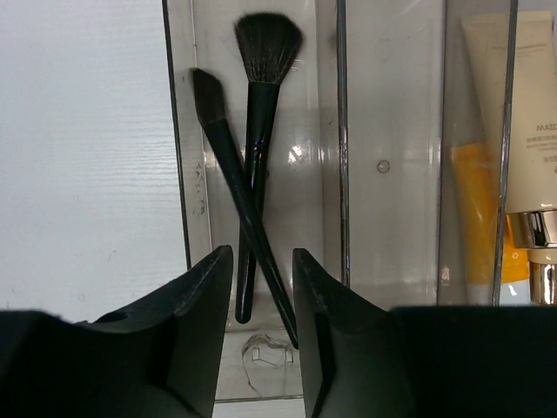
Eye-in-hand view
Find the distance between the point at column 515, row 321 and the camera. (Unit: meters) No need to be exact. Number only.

0.03

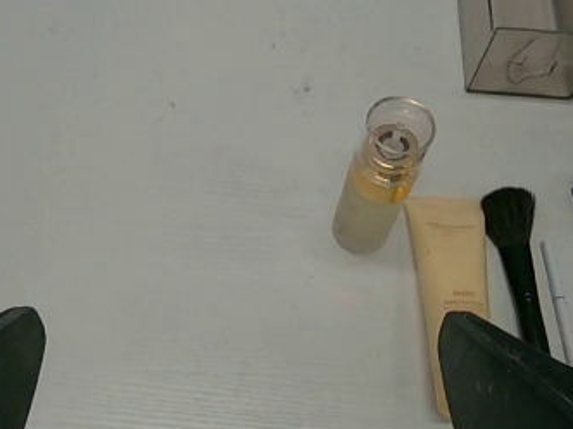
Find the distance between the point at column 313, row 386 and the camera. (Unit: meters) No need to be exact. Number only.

0.39

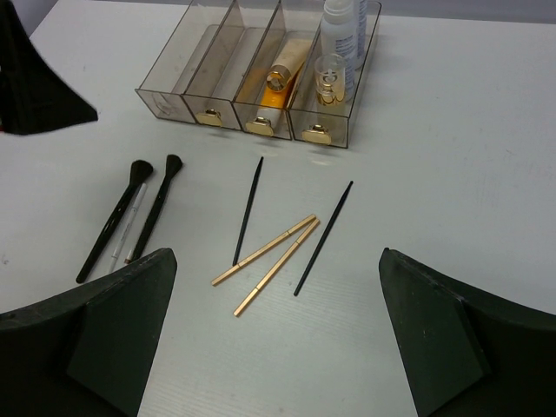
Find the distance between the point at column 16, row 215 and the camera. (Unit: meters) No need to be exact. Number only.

0.52

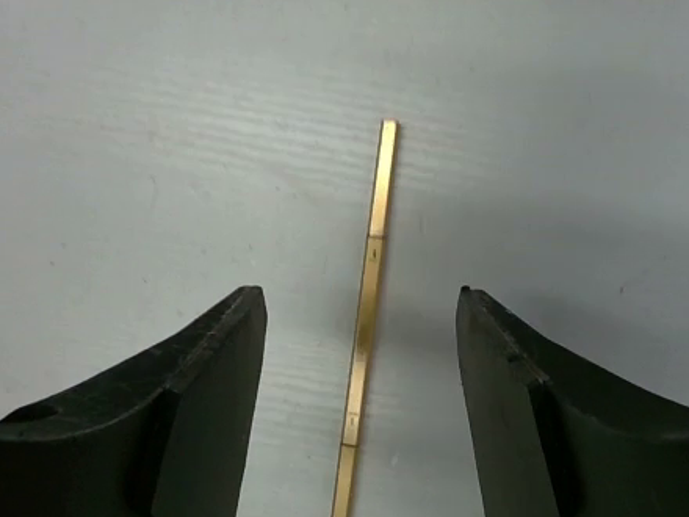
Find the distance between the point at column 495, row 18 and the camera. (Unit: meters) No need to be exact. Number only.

0.20

